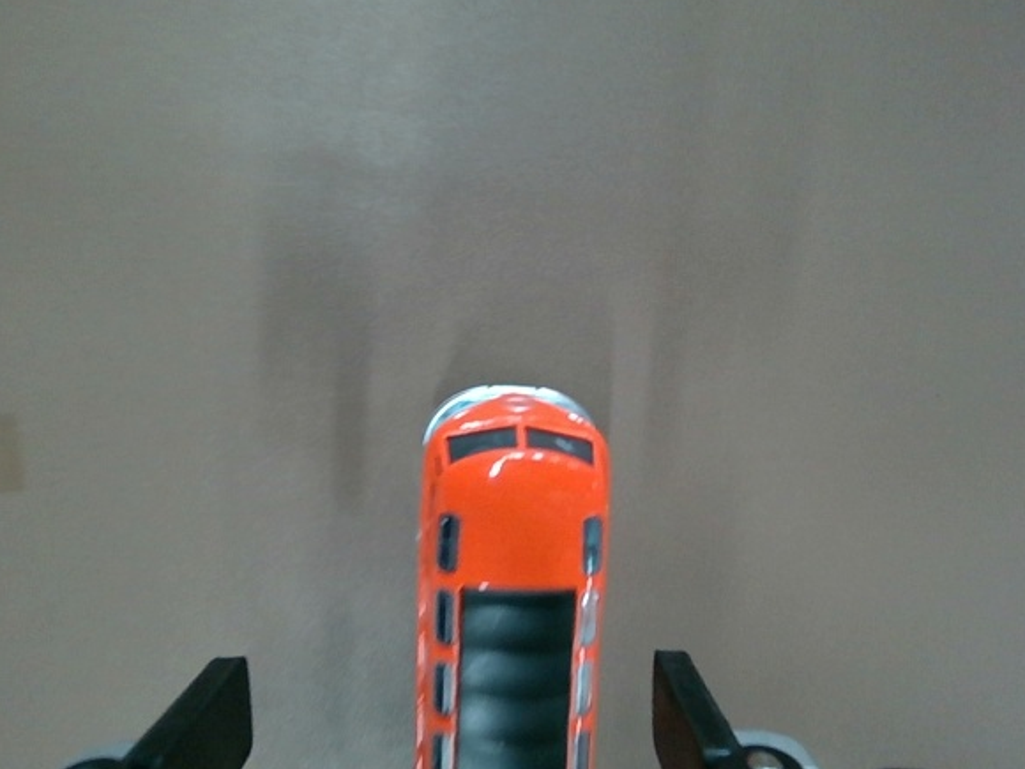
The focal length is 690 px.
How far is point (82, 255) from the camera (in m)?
0.190
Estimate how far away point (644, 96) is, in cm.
19.8
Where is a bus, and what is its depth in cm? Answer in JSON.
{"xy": [515, 455], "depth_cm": 16.2}
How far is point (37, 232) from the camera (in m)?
0.188
